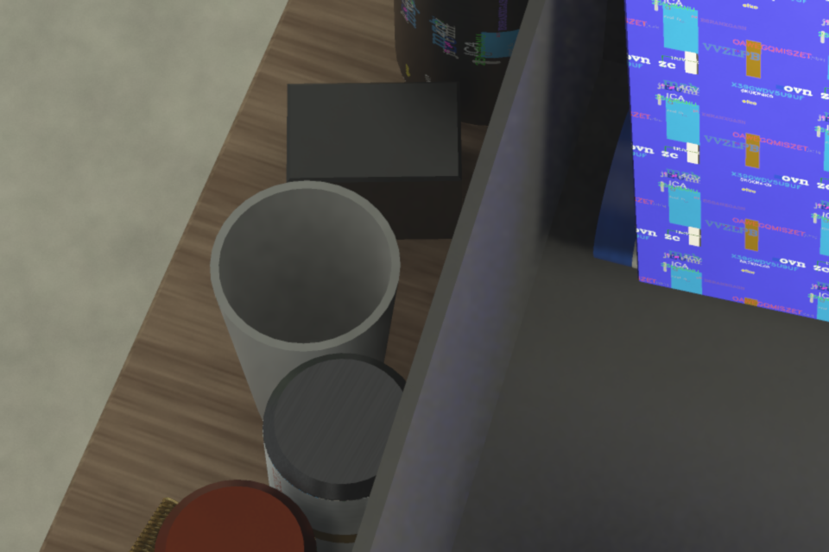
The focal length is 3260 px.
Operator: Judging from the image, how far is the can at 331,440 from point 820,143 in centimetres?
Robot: 18.7
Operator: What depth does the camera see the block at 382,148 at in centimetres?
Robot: 121.3
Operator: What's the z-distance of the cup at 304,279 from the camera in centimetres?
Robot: 119.2
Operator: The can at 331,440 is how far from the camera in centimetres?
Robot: 107.1
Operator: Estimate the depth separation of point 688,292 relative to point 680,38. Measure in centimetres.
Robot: 20.7
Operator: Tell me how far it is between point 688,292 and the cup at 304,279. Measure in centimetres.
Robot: 15.2
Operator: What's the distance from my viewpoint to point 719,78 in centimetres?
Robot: 104.4
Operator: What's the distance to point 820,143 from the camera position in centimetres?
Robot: 105.9
